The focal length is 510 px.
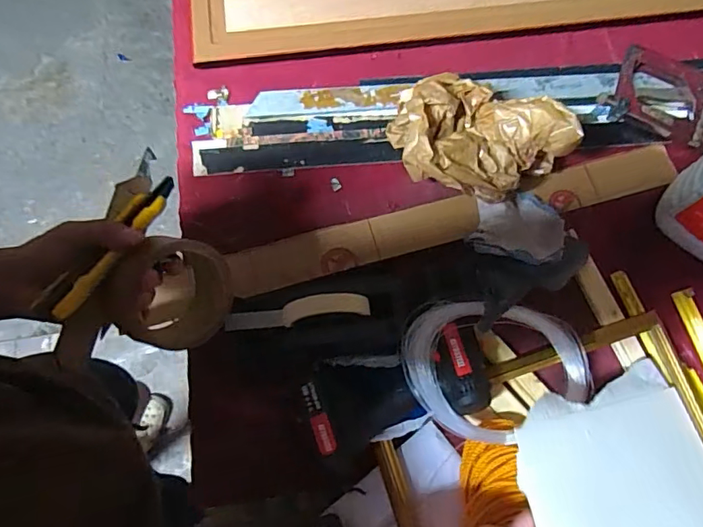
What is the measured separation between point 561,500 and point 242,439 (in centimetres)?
35.7

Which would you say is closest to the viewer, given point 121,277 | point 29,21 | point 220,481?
point 121,277

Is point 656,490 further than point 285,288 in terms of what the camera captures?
No

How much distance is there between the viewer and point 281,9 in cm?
77.5

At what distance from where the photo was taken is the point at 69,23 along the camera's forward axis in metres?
1.750

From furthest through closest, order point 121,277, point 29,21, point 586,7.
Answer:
1. point 29,21
2. point 586,7
3. point 121,277

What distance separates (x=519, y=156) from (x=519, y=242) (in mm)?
111

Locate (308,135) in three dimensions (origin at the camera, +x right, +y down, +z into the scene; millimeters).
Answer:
(-59, -179, 716)

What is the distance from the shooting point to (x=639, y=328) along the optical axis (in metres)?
0.592

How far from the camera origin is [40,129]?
1629 mm

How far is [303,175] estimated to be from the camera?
702mm

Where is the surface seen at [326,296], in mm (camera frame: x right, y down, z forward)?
(-26, 34, 537)

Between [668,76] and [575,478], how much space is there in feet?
1.968

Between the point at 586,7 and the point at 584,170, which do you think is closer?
the point at 584,170

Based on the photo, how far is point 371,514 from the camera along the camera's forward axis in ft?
1.853

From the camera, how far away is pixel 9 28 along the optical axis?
179.8 cm

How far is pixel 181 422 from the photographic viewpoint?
1402 mm

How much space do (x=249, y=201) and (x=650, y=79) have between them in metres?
0.607

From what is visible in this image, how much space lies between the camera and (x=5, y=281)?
0.415 meters

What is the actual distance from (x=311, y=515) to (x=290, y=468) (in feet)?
0.183

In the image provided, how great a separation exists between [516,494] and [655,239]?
1.379 feet

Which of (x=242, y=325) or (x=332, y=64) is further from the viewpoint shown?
(x=332, y=64)

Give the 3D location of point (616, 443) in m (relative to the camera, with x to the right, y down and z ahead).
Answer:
(0.272, 0.185, 0.500)
